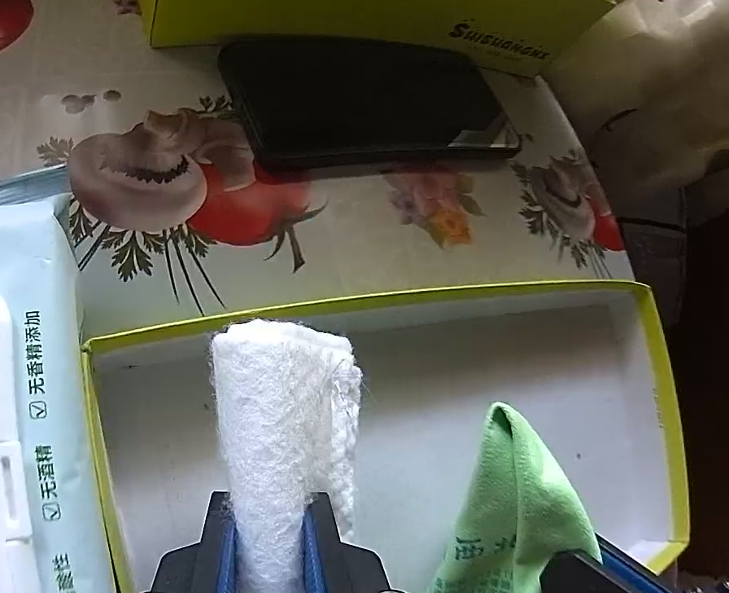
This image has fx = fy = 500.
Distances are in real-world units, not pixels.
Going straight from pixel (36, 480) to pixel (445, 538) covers 157 millimeters.
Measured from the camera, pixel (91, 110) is 182 millimeters away.
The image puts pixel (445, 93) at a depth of 267 millimeters.
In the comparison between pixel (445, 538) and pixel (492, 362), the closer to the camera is pixel (445, 538).
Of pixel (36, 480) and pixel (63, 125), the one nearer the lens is pixel (36, 480).
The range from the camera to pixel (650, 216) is 602 millimeters.
